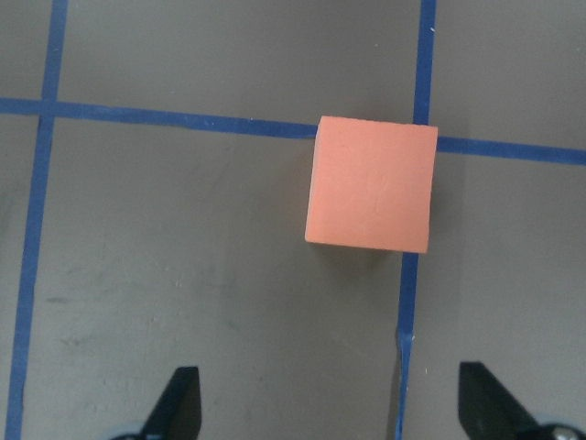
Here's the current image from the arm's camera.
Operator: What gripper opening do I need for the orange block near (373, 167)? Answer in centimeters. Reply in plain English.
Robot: The span of the orange block near (373, 167) from edge to edge is 5.9 cm.
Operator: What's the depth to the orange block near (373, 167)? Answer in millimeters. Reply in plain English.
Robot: Relative to the camera, the orange block near (373, 167) sits at a depth of 210 mm.
